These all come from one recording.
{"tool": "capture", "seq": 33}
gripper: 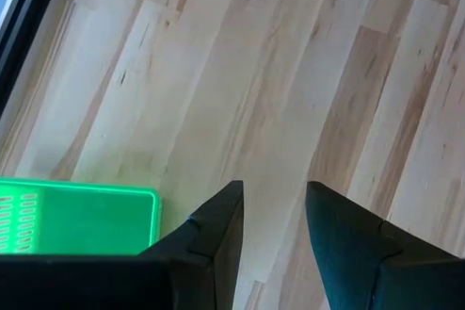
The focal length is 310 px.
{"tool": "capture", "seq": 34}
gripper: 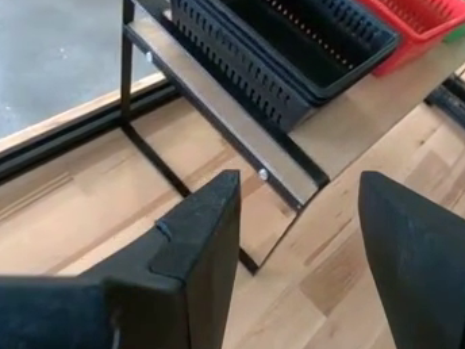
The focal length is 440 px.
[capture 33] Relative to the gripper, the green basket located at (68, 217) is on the left.
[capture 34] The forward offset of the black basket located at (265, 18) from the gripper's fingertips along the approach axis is 11.1 in.
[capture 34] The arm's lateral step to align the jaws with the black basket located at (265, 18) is 0.5 in to the left.
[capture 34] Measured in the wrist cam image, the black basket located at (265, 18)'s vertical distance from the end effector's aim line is 0.3 in up.
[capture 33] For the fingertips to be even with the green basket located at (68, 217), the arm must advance 6.5 in.
